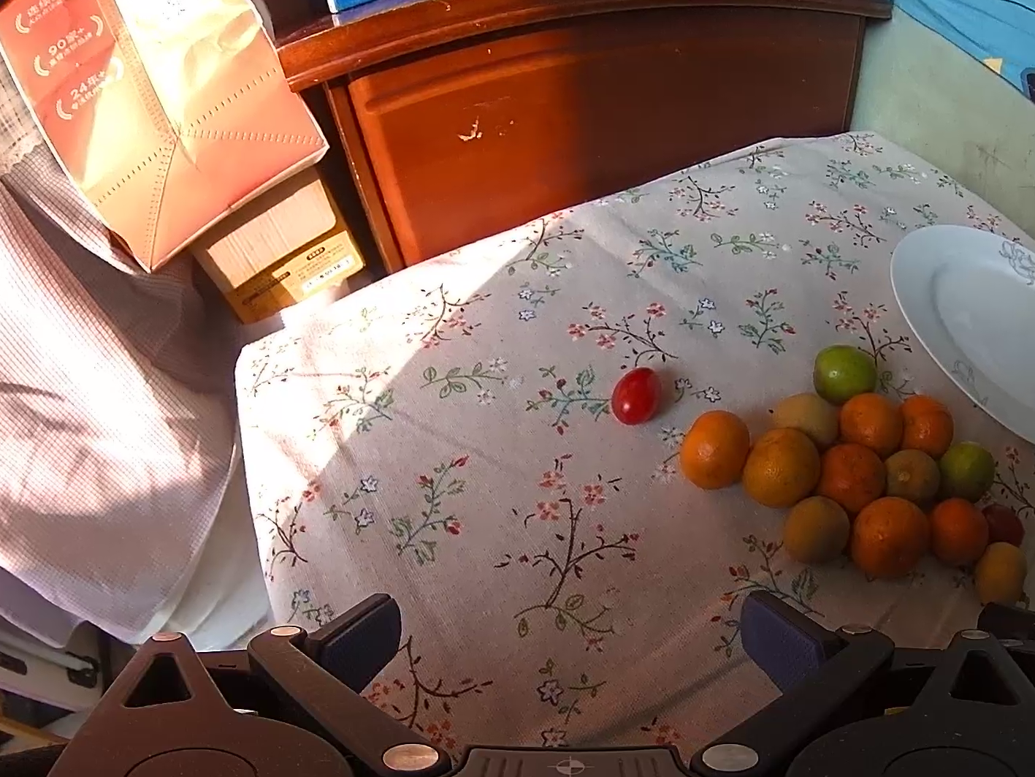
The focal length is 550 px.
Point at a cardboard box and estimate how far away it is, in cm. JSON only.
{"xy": [288, 247], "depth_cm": 38.7}
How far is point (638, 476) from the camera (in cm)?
23.4
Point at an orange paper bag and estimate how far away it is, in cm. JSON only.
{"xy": [179, 128], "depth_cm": 23.0}
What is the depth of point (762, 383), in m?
0.258
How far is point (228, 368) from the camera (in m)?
0.447
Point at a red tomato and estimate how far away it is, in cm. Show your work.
Position in the image: (638, 392)
Edge pixels: (636, 368), (636, 424)
Apparent span = 424 - 368 = 56 px
True span: about 2.6 cm
Depth = focal length * true span / apparent span = 550 * 2.6 / 56 = 25.5 cm
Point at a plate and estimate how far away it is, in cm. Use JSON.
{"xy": [999, 316], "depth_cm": 26.5}
